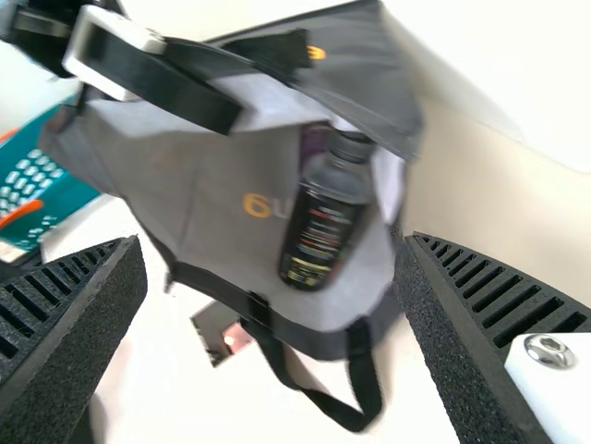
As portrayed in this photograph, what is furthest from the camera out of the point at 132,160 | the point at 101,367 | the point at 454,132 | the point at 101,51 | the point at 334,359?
the point at 454,132

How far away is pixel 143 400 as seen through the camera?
0.38m

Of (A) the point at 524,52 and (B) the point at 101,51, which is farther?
(A) the point at 524,52

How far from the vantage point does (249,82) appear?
0.24 meters

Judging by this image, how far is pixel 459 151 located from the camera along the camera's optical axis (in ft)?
1.47

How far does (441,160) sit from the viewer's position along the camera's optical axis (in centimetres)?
44.8

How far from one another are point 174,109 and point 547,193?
15.11 inches

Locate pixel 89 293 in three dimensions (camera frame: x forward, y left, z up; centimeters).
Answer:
(8.4, 4.8, -1.7)

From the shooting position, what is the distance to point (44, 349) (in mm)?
68

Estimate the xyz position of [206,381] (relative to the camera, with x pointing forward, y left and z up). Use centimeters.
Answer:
(37.5, 9.3, -16.6)

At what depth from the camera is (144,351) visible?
41.5 cm

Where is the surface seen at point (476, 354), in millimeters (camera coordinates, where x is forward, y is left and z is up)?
(66, -33, -24)

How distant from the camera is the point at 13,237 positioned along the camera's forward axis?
0.56 meters

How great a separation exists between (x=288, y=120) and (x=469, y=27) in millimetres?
284

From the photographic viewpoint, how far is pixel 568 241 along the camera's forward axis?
35.1cm

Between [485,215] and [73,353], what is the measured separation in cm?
40.6

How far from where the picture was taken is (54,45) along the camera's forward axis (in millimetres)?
186

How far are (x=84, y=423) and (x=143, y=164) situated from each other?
0.995 ft

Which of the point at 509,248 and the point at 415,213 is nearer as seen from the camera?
the point at 509,248

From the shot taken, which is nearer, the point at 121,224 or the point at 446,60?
the point at 446,60

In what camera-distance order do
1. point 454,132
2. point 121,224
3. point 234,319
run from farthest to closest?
point 121,224, point 454,132, point 234,319

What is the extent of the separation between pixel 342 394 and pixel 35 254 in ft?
1.72
